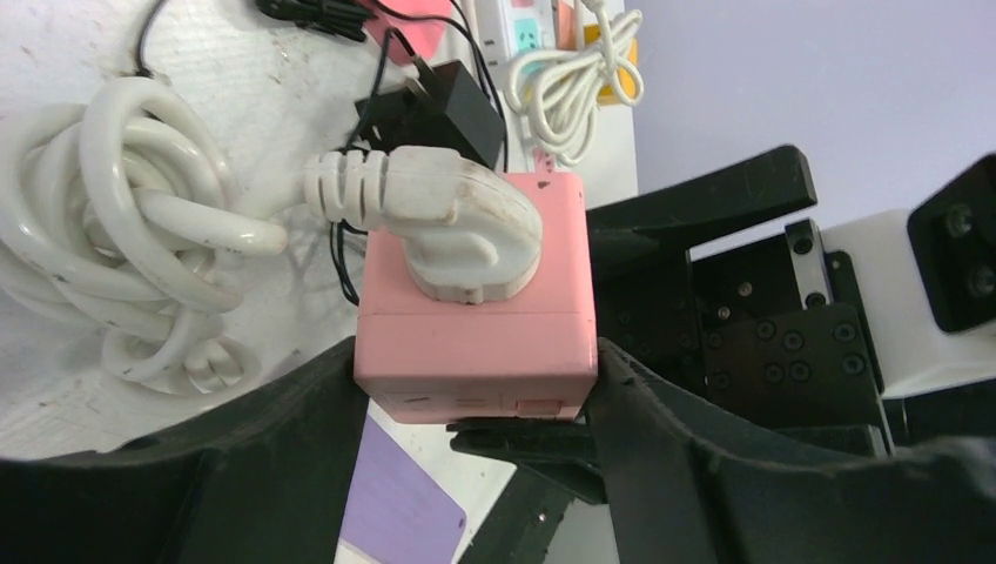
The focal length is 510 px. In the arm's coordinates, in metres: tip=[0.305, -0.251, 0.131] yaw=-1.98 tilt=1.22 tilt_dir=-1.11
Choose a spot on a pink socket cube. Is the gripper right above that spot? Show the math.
Pink socket cube: pixel (458, 361)
Spot straight below the gripper: (230, 315)
Error right in the picture ~ -0.027 m, ignoring height (the point only appears right of the landing spot because of the viewpoint)
Error up in the picture ~ 0.002 m
Picture right, in the arm's axes = (cos(yaw), sin(yaw)) = (cos(-1.98), sin(-1.98)) = (-0.398, -0.917)
Picture up, in the arm's axes = (-sin(yaw), cos(yaw)) = (0.917, -0.398)
Move = error right * picture right + error up * picture up = -0.027 * (-0.398, -0.917) + 0.002 * (0.917, -0.398) = (0.013, 0.024) m
Goal = tip + move = (0.305, -0.251) + (0.013, 0.024) = (0.318, -0.227) m
Distance to move = sqrt(0.013**2 + 0.024**2) = 0.027 m
Lined up (within 0.02 m)? 0.027 >= 0.02, so no
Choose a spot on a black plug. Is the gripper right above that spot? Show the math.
Black plug: pixel (437, 112)
Spot straight below the gripper: (230, 315)
Error right in the picture ~ 0.068 m
Error up in the picture ~ 0.090 m
Picture right, in the arm's axes = (cos(yaw), sin(yaw)) = (cos(-1.98), sin(-1.98)) = (-0.398, -0.917)
Picture up, in the arm's axes = (-sin(yaw), cos(yaw)) = (0.917, -0.398)
Move = error right * picture right + error up * picture up = 0.068 * (-0.398, -0.917) + 0.090 * (0.917, -0.398) = (0.055, -0.098) m
Goal = tip + move = (0.305, -0.251) + (0.055, -0.098) = (0.360, -0.349) m
Distance to move = sqrt(0.055**2 + (-0.098)**2) = 0.112 m
Lined up (within 0.02 m)? 0.112 >= 0.02, so no
